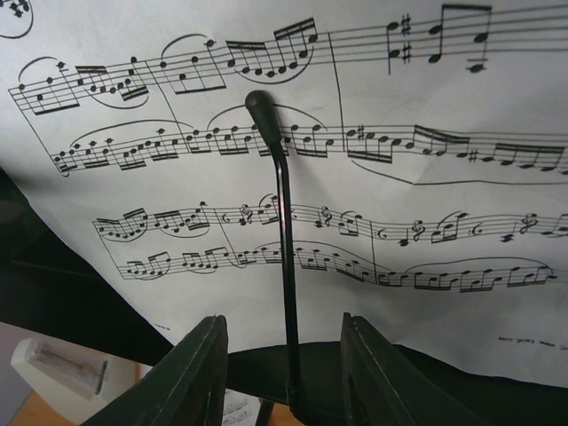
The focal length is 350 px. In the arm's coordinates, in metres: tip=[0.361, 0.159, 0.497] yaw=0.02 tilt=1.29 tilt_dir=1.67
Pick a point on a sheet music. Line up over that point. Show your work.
Sheet music: pixel (421, 110)
Where the gripper would land: (317, 395)
Offset right in the picture ≈ 0.041 m
Offset up in the picture ≈ 0.021 m
Picture right, in the arm's axes = (cos(yaw), sin(yaw)) = (cos(0.02), sin(0.02)) = (1.000, 0.020)
Picture up, in the arm's axes = (-sin(yaw), cos(yaw)) = (-0.020, 1.000)
Move = offset right · picture right + offset up · picture up = 0.041 · (1.000, 0.020) + 0.021 · (-0.020, 1.000) = (0.041, 0.022) m
New position = tip + move = (0.361, 0.159) + (0.041, 0.022) = (0.402, 0.181) m
Length of the move = √(0.041² + 0.022²) = 0.047 m
Lined up to begin with (within 0.02 m)? 0.047 ≥ 0.02, so no
